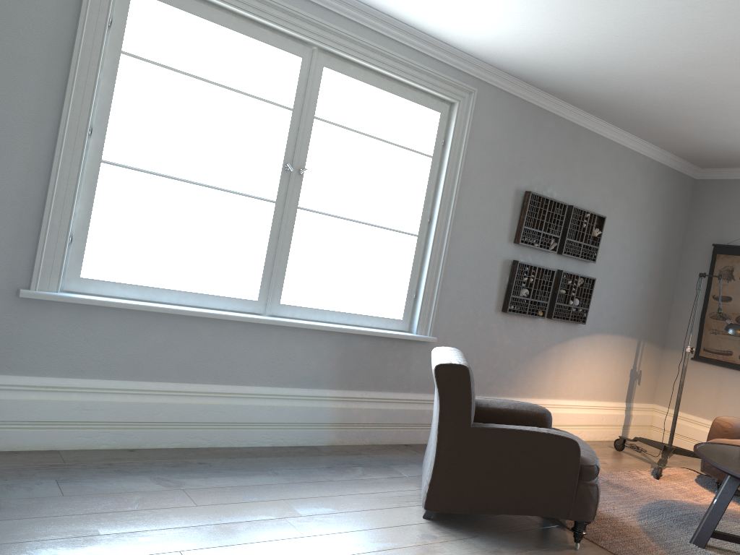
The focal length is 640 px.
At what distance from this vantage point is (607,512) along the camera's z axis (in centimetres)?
376

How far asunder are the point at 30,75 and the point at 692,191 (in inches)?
233

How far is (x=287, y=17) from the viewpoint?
144 inches

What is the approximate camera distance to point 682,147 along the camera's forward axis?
18.7ft

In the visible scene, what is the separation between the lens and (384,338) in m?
4.36

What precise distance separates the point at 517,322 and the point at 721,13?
2.63m

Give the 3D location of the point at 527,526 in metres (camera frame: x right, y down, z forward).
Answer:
(0.82, 1.32, 3.34)

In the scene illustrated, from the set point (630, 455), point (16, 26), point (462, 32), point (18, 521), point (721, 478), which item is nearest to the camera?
point (18, 521)

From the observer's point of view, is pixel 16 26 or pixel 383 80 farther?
pixel 383 80

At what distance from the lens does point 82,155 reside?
3.13 metres

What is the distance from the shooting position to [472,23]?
387 centimetres

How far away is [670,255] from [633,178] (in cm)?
103

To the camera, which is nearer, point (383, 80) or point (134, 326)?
point (134, 326)

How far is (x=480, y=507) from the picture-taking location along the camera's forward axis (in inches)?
123

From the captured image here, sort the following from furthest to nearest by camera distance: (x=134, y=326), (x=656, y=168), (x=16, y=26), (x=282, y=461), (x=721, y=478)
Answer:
(x=656, y=168), (x=721, y=478), (x=282, y=461), (x=134, y=326), (x=16, y=26)

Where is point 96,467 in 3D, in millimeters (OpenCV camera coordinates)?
(-1306, 926, 3060)

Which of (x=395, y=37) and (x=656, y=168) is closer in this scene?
(x=395, y=37)

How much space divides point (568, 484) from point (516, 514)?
0.29m

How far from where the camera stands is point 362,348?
4.26 m

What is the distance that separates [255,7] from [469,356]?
283 cm

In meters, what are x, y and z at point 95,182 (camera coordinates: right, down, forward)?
(-1.38, -0.46, 3.22)

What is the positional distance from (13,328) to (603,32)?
138 inches

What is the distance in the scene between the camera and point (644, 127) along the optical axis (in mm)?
5316
